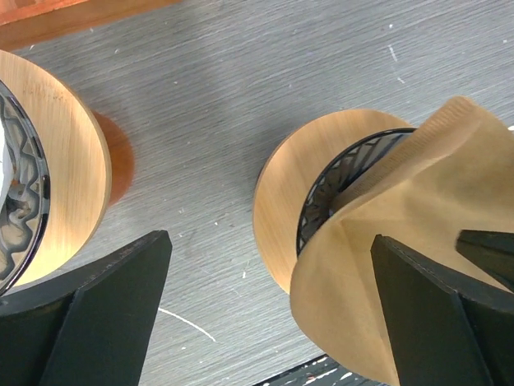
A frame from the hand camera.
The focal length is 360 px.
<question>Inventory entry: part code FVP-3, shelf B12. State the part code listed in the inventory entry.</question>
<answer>FVP-3</answer>
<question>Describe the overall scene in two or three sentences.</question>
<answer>A gripper with dark fingers is over a grey, wood-grained surface, next to a tan paper piece that looks like a coffee filter. The paper sits partly in a dark, ribbed, cone-like holder with a round wooden base. A similar holder on a wooden disc is at the left edge, and part of an orange-brown wooden object shows at the top left.</answer>
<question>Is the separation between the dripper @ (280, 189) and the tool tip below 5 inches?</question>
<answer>Yes.</answer>
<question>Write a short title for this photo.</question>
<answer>Gripper with Tan Paper Filter</answer>
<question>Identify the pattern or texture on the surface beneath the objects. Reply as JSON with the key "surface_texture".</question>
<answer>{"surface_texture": "wood grain"}</answer>
